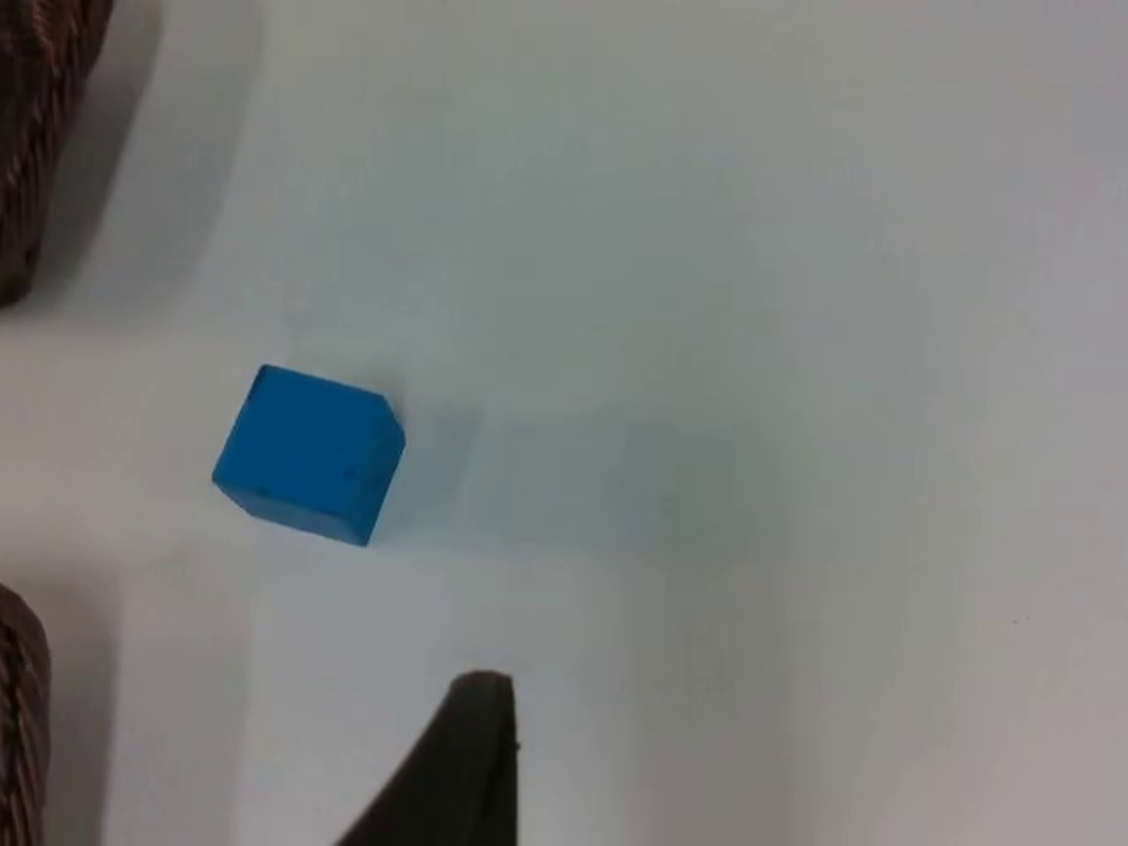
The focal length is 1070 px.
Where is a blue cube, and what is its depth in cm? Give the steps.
Position in the image: (314, 445)
Opposite edges: (235, 424), (390, 483)
Apparent size = √((390 - 235)² + (483 - 424)²) = 166 px
True size ≈ 6.4 cm
Depth = focal length · true size / apparent size = 1070 · 6.4 / 166 = 41.3 cm
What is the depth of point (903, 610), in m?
0.411
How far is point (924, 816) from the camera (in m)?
0.385
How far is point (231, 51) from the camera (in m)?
0.516
